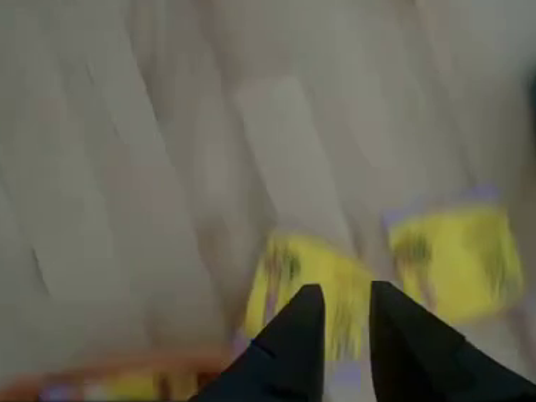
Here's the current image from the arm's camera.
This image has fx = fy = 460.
The estimated width of the yellow packet @ x=452, y=244 is 7.8 centimeters.
The yellow packet @ x=452, y=244 sits 29.4 centimeters from the camera.
